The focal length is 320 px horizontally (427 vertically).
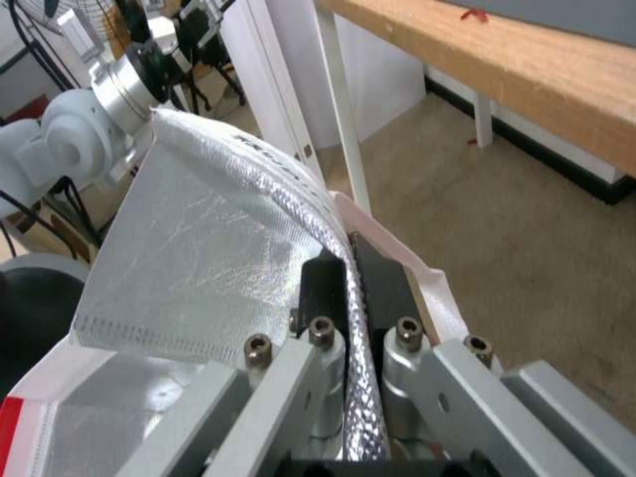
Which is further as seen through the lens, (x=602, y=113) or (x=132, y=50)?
(x=132, y=50)

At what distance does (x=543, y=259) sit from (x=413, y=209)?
438mm

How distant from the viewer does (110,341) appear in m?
0.19

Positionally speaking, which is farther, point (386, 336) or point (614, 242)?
point (614, 242)

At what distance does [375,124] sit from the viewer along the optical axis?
159.8 centimetres

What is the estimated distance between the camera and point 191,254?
0.19 metres

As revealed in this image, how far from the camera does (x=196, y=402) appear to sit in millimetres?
72

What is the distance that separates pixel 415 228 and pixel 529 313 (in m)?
0.42

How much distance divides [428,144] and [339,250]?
139.2cm

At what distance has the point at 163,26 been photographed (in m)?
0.41

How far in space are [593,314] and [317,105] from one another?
1.20 meters

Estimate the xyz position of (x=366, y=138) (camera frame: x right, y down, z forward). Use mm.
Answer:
(238, -389, 1606)

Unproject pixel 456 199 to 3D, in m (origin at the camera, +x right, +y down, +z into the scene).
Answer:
(0.500, -0.117, 1.164)

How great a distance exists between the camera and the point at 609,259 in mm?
845

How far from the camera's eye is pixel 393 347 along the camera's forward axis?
0.09 meters

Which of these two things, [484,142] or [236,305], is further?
[484,142]

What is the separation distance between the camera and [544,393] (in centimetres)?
7.1

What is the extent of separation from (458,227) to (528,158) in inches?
12.93

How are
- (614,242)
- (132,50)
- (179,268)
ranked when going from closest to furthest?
1. (179,268)
2. (132,50)
3. (614,242)

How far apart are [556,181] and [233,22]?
117.6 cm

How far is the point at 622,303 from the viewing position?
0.78 m

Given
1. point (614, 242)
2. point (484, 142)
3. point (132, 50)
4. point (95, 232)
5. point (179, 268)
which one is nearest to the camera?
point (179, 268)

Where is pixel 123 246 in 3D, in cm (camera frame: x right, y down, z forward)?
(-11.4, 0.1, 18.6)
